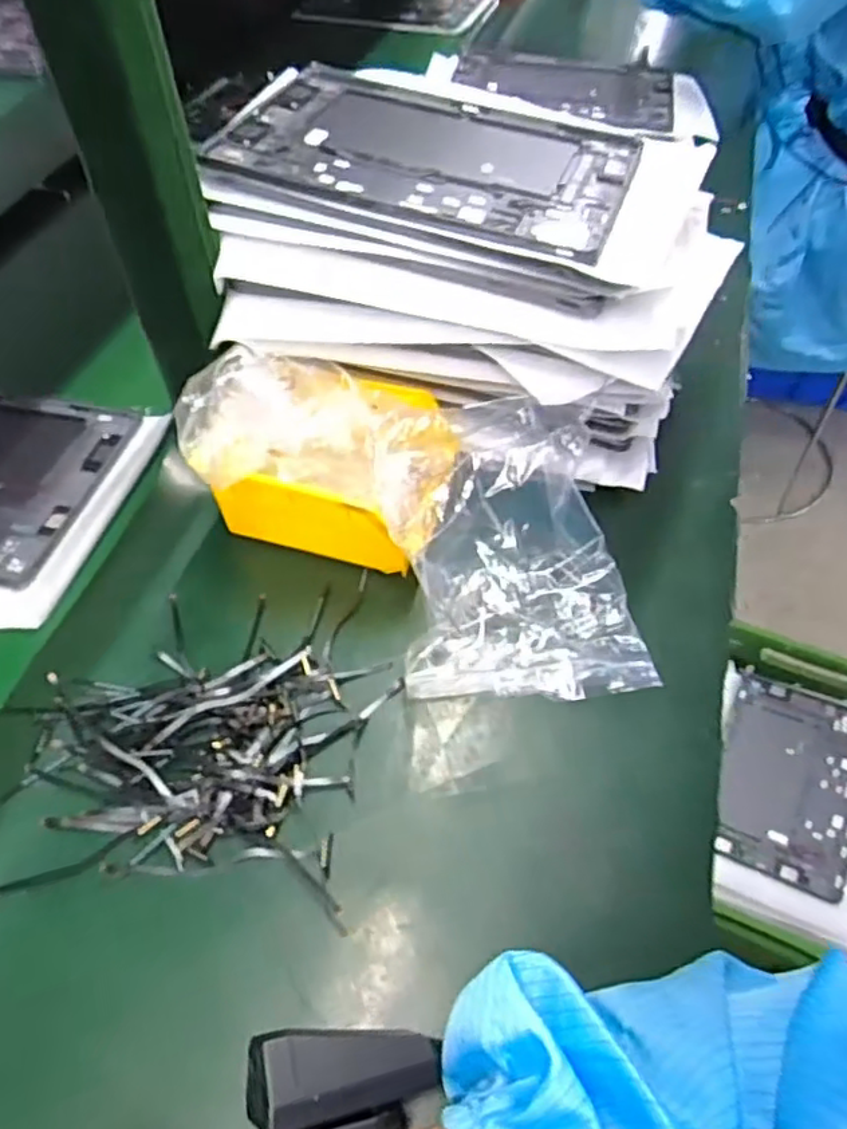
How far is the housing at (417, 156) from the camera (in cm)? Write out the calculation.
Endpoints: (229, 120), (617, 215)
True size ≈ 26.5 cm
Apparent size = sqrt((617 - 229)^2 + (215 - 120)^2) = 399 px
Focal length ≈ 750 px
Depth = focal length * true size / apparent size = 750 * 26.5 / 399 = 49.8 cm
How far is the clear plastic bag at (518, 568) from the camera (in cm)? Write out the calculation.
Endpoints: (531, 400), (531, 695)
True size ≈ 17.4 cm
Apparent size = 695 - 400 = 295 px
Depth = focal length * true size / apparent size = 750 * 17.4 / 295 = 44.2 cm
